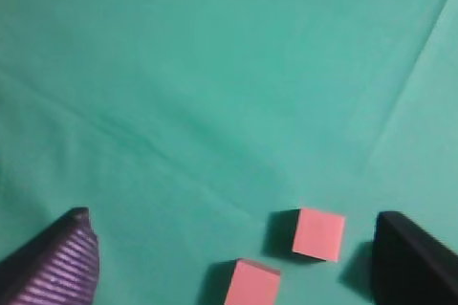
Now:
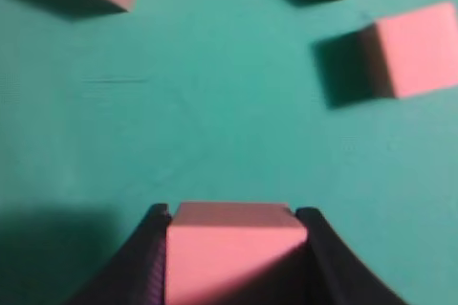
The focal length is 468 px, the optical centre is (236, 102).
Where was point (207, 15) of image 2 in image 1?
out of view
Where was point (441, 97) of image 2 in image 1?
out of view
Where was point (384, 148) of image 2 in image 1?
out of view
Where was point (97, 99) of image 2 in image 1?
out of view
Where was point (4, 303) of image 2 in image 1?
out of view
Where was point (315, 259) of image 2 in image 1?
on the gripper
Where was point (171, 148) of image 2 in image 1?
out of view
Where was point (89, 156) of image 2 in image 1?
out of view
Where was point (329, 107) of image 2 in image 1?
out of view
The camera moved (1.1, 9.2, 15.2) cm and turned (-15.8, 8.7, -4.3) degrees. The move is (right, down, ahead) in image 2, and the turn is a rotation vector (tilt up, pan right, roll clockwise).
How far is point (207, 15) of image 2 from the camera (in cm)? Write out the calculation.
In image 1: out of view, so can't triangulate
Depth: about 20.5 cm
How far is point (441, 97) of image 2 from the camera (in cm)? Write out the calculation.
In image 1: out of view, so can't triangulate
Depth: about 21.0 cm
